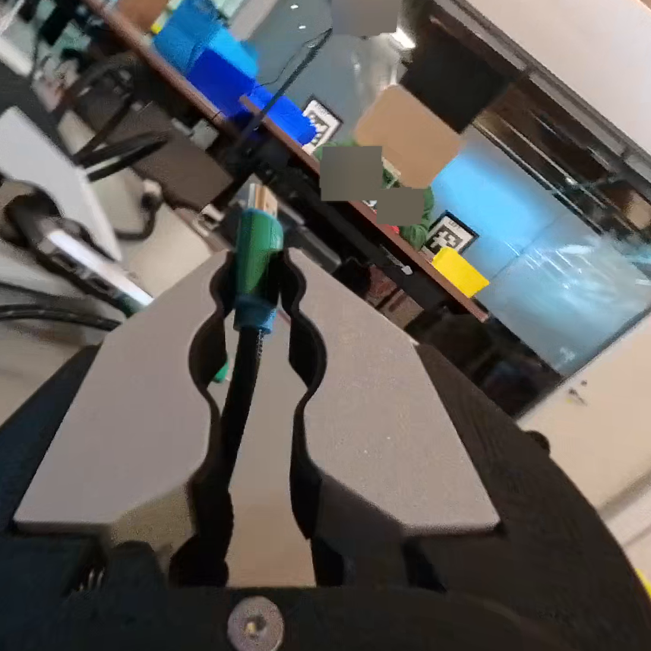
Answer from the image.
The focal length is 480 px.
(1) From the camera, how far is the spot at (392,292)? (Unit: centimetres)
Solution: 334.1 cm.
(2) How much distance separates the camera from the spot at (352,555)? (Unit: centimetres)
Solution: 7.5 cm.
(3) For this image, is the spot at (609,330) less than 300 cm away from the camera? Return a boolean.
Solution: False
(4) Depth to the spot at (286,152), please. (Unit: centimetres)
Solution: 178.4 cm.
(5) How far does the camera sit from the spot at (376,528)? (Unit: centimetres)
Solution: 6.9 cm.
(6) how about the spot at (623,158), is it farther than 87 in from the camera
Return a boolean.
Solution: True
